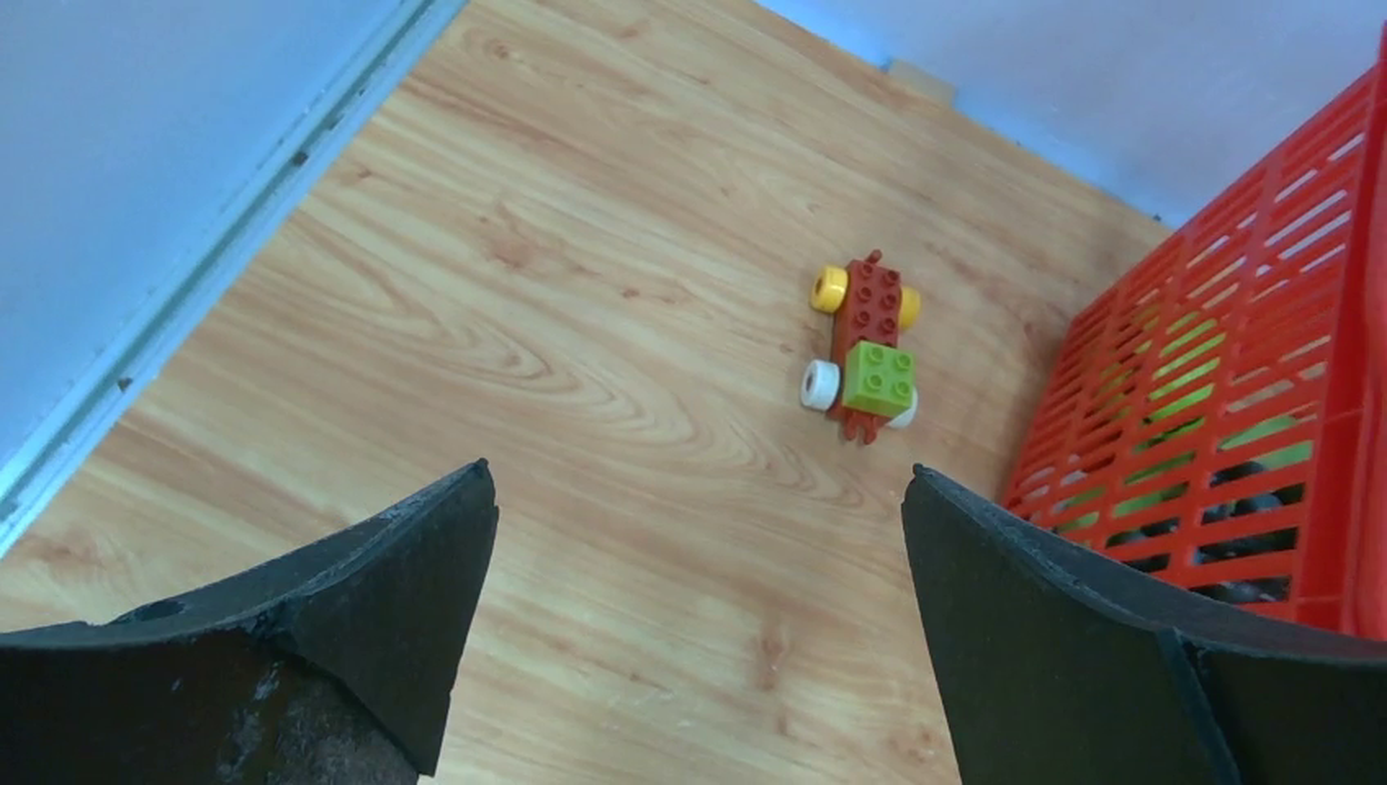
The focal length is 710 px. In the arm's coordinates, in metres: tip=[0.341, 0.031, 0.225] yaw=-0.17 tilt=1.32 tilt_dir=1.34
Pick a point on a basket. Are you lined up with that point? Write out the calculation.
Basket: at (1201, 465)
Going straight down, the gripper lands at: (592, 609)
Offset right in the picture ≈ 0.216 m
Offset up in the picture ≈ 0.043 m
Picture right, in the arm's axes = (cos(yaw), sin(yaw)) = (cos(-0.17), sin(-0.17)) = (0.986, -0.169)
Picture up, in the arm's axes = (-sin(yaw), cos(yaw)) = (0.169, 0.986)
Move = offset right * picture right + offset up * picture up = 0.216 * (0.986, -0.169) + 0.043 * (0.169, 0.986) = (0.220, 0.006) m
New position = tip + move = (0.341, 0.031) + (0.220, 0.006) = (0.561, 0.037) m
Length of the move = sqrt(0.220^2 + 0.006^2) = 0.220 m
Lined up (within 0.02 m)? 0.220 >= 0.02, so no
